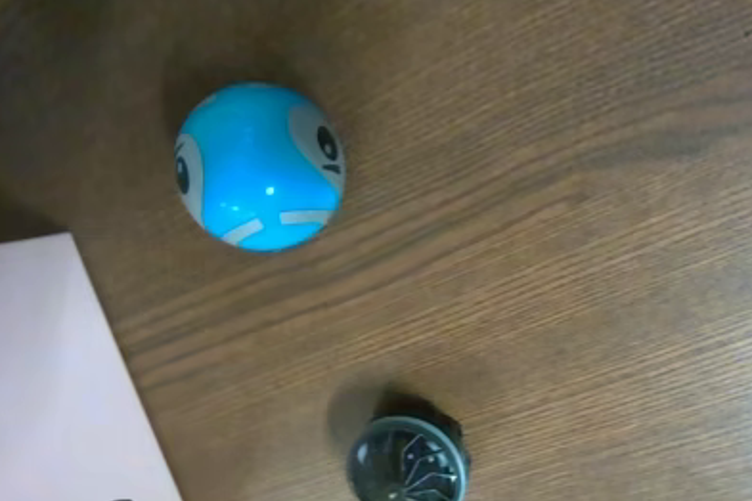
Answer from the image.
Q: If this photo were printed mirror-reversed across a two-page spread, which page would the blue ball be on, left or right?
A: Right
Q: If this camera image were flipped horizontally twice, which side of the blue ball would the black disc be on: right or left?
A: Right
